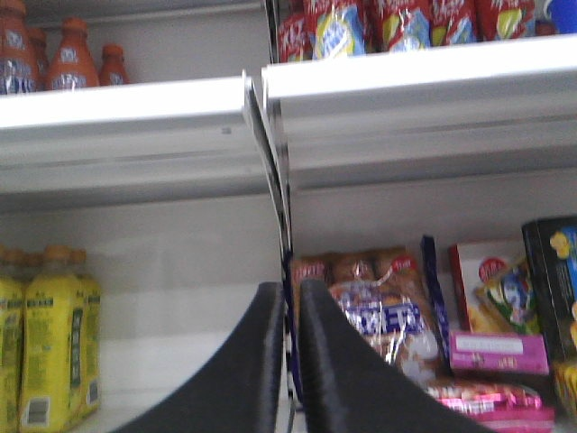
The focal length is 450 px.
What's the depth of pixel 279,364 in this frame, in m?
Roughly 0.097 m.
Between pixel 203,107 and pixel 200,246, what's closest to the camera?
pixel 203,107
How distant is pixel 200,246 from pixel 203,107, in m?
About 0.372 m apart.
Would pixel 48,32 be more than 0.94 m from the camera in this shot?
nope
